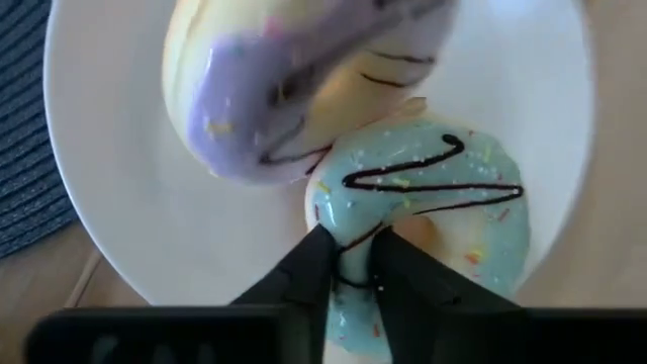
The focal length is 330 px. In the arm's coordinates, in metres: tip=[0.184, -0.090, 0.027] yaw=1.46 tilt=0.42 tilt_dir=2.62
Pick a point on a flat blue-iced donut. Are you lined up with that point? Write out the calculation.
Flat blue-iced donut: at (445, 211)
Going straight down, the gripper lands at: (356, 242)
Gap right in the picture ~ 0.025 m
Gap up in the picture ~ 0.011 m
Picture right, in the arm's axes = (cos(yaw), sin(yaw)) = (cos(1.46), sin(1.46)) = (0.111, 0.994)
Picture up, in the arm's axes = (-sin(yaw), cos(yaw)) = (-0.994, 0.111)
Move = gap right * picture right + gap up * picture up = 0.025 * (0.111, 0.994) + 0.011 * (-0.994, 0.111) = (-0.008, 0.026) m
Goal = tip + move = (0.184, -0.090) + (-0.008, 0.026) = (0.176, -0.064) m
Distance to move = sqrt((-0.008)**2 + 0.026**2) = 0.027 m
Lined up (within 0.02 m)? 0.027 >= 0.02, so no
